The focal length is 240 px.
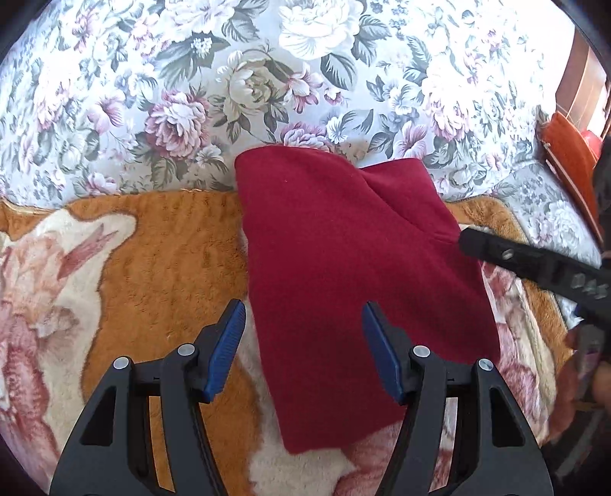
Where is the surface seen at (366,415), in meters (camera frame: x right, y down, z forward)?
(0.039, 0.100, 0.112)

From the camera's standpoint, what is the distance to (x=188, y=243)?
0.715ft

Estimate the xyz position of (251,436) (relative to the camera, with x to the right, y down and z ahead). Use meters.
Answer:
(-0.035, 0.127, 0.120)

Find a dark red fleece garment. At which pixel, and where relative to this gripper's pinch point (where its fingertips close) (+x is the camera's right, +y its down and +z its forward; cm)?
(344, 267), offset (2.7, -2.3, 2.2)

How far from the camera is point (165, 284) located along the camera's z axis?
0.605 feet

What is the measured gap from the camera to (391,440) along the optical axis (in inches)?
4.95

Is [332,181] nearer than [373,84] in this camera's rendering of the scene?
Yes

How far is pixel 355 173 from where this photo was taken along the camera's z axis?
19.6 cm

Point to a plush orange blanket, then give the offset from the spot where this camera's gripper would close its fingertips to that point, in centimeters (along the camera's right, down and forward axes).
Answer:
(160, 248), offset (-14.4, -3.6, 7.7)

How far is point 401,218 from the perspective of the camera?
7.01 inches

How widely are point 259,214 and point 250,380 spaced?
0.126 m

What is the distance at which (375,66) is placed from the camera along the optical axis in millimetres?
222

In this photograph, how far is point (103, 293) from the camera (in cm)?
16.0

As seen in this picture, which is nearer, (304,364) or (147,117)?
(304,364)

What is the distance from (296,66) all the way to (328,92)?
0.164 ft

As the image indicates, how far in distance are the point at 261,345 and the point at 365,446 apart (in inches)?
4.39

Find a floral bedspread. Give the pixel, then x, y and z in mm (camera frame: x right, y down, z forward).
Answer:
(191, 95), at (-124, -171, 199)

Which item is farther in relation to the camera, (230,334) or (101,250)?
(101,250)

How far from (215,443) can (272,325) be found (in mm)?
99

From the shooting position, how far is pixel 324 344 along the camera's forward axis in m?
0.131
